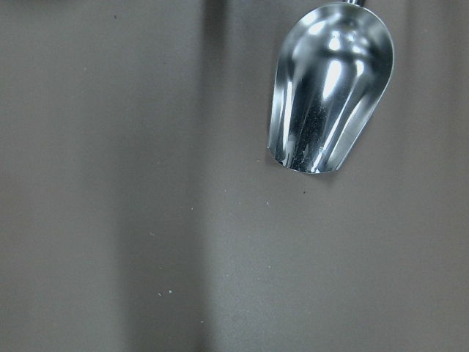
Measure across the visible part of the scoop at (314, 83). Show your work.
True size ≈ 9.4 cm
Endpoints: (275, 78), (382, 94)
Apparent size = sqrt((382 - 275)^2 + (94 - 78)^2) = 108 px
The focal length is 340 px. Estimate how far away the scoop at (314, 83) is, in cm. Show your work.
Distance from the camera = focal length * true size / apparent size = 340 * 9.4 / 108 = 29.6 cm
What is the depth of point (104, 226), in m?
0.339
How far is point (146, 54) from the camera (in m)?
0.331
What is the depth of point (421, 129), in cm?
33.1
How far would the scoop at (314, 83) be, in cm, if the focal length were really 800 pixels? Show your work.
Distance from the camera = focal length * true size / apparent size = 800 * 9.4 / 108 = 69.6 cm
